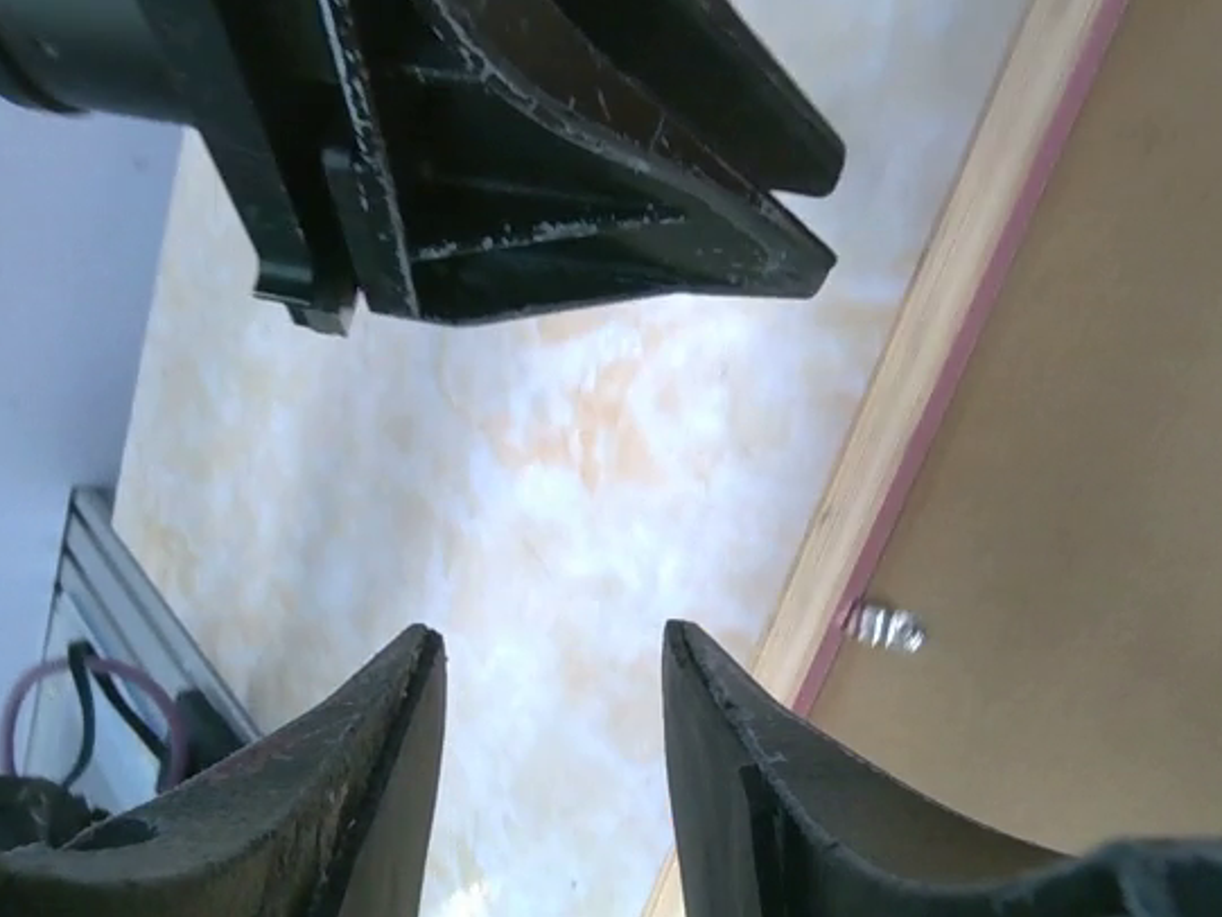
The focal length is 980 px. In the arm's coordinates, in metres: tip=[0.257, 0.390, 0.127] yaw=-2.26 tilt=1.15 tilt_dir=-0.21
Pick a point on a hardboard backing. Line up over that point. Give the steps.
Hardboard backing: pixel (1207, 559)
Going straight down, the gripper lands at: (894, 622)
Offset right in the image ≈ 0.063 m
Offset up in the image ≈ 0.015 m
Image right, in the arm's axes = (cos(yaw), sin(yaw)) = (cos(-2.26), sin(-2.26)) = (-0.636, -0.772)
Image up, in the arm's axes = (-sin(yaw), cos(yaw)) = (0.772, -0.636)
Move = offset right * image right + offset up * image up = 0.063 * (-0.636, -0.772) + 0.015 * (0.772, -0.636) = (-0.028, -0.058) m
New position = tip + move = (0.257, 0.390) + (-0.028, -0.058) = (0.229, 0.332) m
Distance to move = sqrt((-0.028)^2 + (-0.058)^2) = 0.064 m
Already lined up (within 0.02 m)? 0.064 >= 0.02, so no
